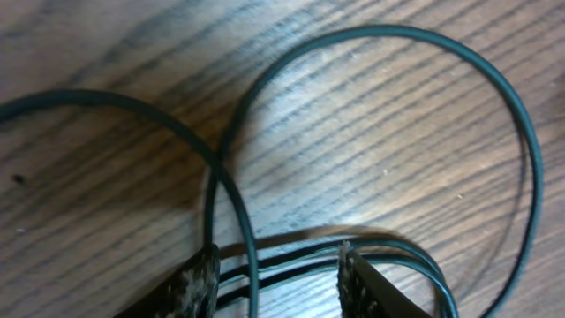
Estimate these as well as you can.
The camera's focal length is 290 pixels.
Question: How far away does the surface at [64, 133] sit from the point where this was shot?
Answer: Along the camera's viewing axis, the surface at [64, 133] is 94 mm out.

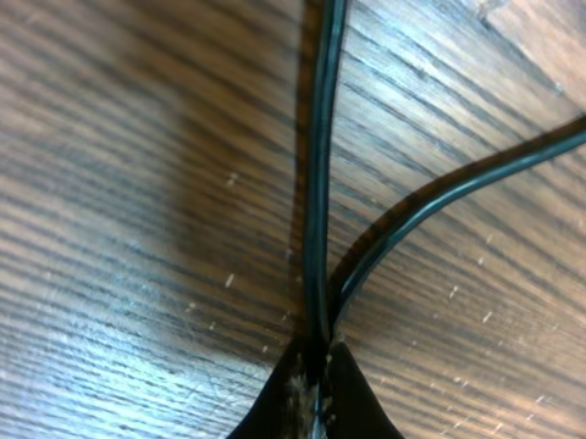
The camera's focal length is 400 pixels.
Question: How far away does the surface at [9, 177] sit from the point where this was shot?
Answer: Along the camera's viewing axis, the surface at [9, 177] is 78 mm out.

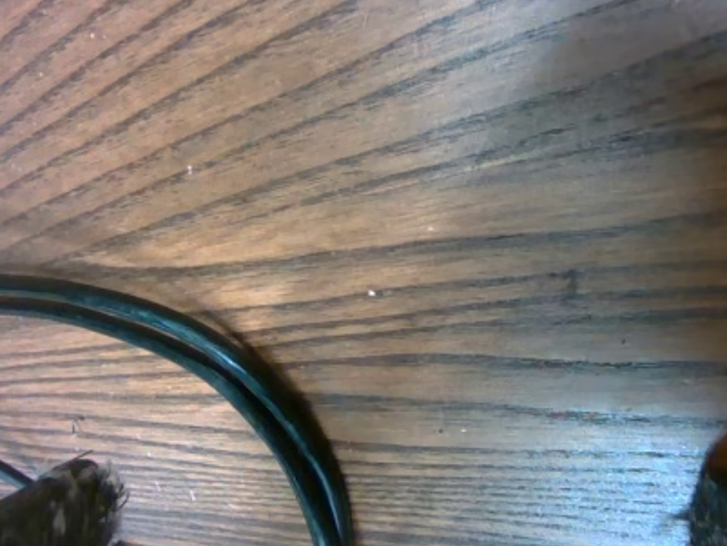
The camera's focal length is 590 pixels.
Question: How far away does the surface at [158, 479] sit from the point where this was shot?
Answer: Along the camera's viewing axis, the surface at [158, 479] is 164 mm out.

